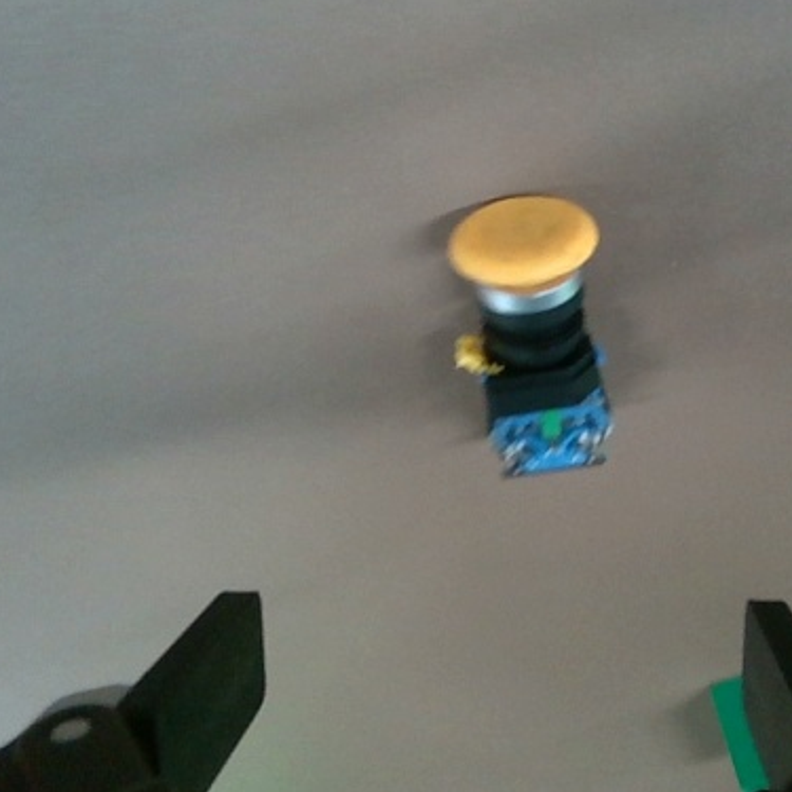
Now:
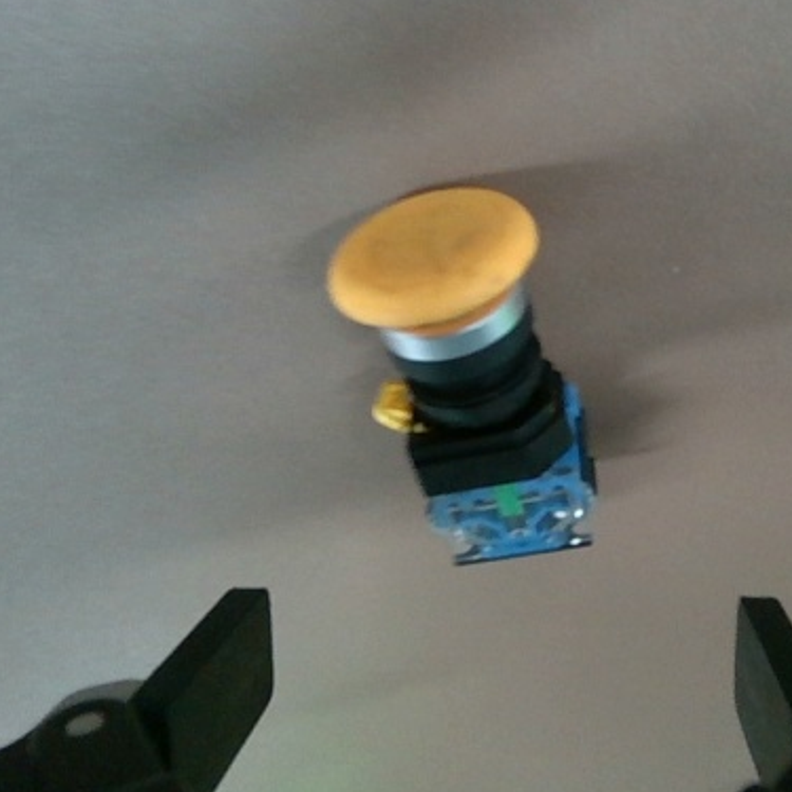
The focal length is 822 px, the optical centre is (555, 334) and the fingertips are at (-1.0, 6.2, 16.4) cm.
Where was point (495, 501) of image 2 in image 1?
[541, 424]
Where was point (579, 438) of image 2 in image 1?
[602, 381]
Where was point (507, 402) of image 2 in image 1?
[563, 347]
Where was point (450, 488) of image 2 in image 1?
[510, 413]
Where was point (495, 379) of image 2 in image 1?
[557, 330]
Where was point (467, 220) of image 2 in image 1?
[550, 216]
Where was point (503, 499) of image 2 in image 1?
[548, 423]
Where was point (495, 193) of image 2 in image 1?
[563, 200]
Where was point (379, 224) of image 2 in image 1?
[483, 216]
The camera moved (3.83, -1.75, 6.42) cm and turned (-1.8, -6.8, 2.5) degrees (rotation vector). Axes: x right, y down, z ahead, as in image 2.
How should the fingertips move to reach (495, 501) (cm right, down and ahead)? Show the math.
Same point in image 1: (541, 424)
Lens distortion: small
With the camera's turn undone = (541, 424) rotated by (1.8, 6.8, -2.5) degrees = (642, 397)
Parallax in x = 642 − 495 = 147 px
Pixels from centre = 642 − 555 = 87 px
Depth = (focal length × move right − pixels from centre × move ahead) ÷ parallax = (822 × 3.83 − 87 × 6.42) ÷ 147 = (3148.26 − 558.54) ÷ 147 = 2589.72 ÷ 147 = 17.6 cm
Right of the camera = (x − centre x) × depth ÷ focal length = (495 − 555) × 17.6 ÷ 822 = -1.3 cm
Down from the camera = (y − centre y) × depth ÷ focal length = (501 − 334) × 17.6 ÷ 822 = 3.6 cm
Offset = (right, down, depth) − fingertips = (-1.3, 3.6, 17.6) − (-1.0, 6.2, 16.4) = (-0.3, -2.6, 1.2) cm
Between the fingers? no
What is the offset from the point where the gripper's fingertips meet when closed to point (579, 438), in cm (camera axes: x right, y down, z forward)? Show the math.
Same point in image 1: (602, 381)
Lens distortion: small
With the camera's turn undone = (602, 381) rotated by (1.8, 6.8, -2.5) degrees = (702, 351)
Parallax in x = 702 − 579 = 123 px
Pixels from centre = 702 − 555 = 147 px
Depth = (focal length × move right − pixels from centre × move ahead) ÷ parallax = (822 × 3.83 − 147 × 6.42) ÷ 123 = (3148.26 − 943.74) ÷ 123 = 2204.52 ÷ 123 = 17.9 cm
Right of the camera = (x − centre x) × depth ÷ focal length = (579 − 555) × 17.9 ÷ 822 = 0.5 cm
Down from the camera = (y − centre y) × depth ÷ focal length = (438 − 334) × 17.9 ÷ 822 = 2.3 cm
Offset = (right, down, depth) − fingertips = (0.5, 2.3, 17.9) − (-1.0, 6.2, 16.4) = (1.5, -3.9, 1.5) cm
Between the fingers? no
